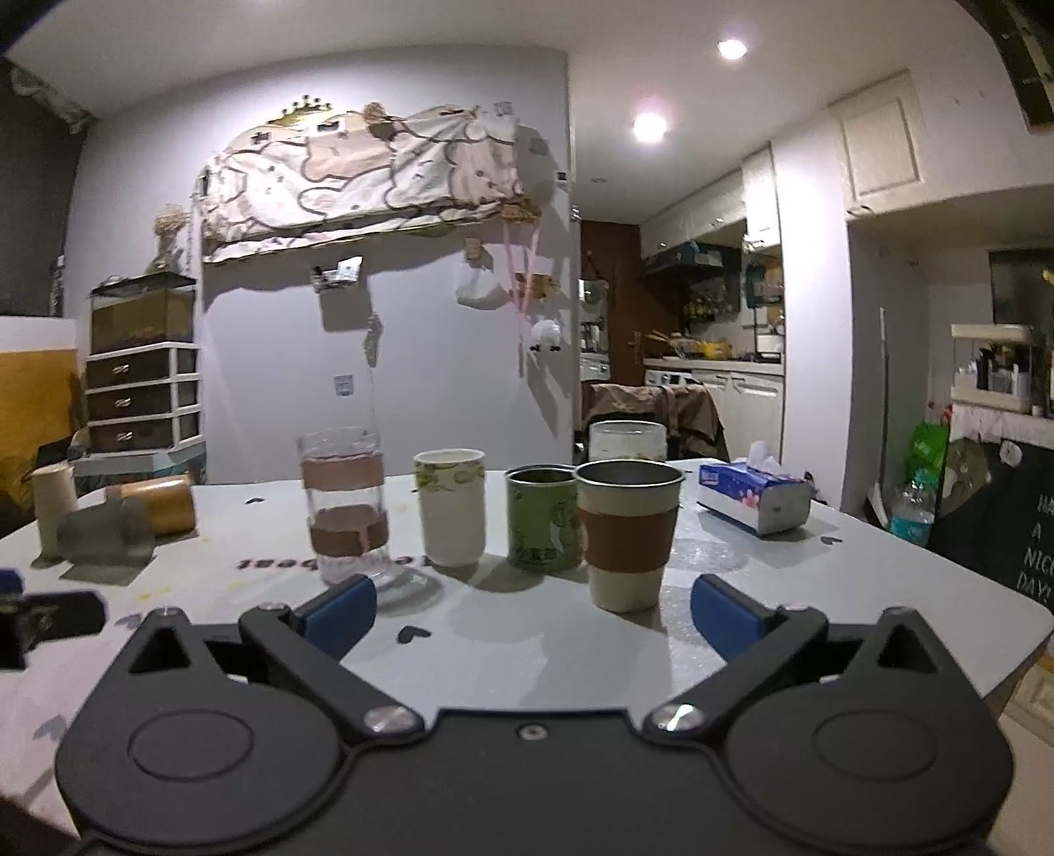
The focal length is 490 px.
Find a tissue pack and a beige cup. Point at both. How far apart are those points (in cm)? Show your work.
Tissue pack: at (770, 504), depth ≈ 47.7 cm
Beige cup: at (627, 500), depth ≈ 32.5 cm
Difference across the image ≈ 18.6 cm
Depth difference = 47.7 - 32.5 = 15.2 cm
Total distance = √(difference across the image² + depth difference²) = √(18.6² + 15.2²) = 24.0 cm
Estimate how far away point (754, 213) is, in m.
1.985
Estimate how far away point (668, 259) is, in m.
3.019
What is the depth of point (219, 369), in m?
1.210
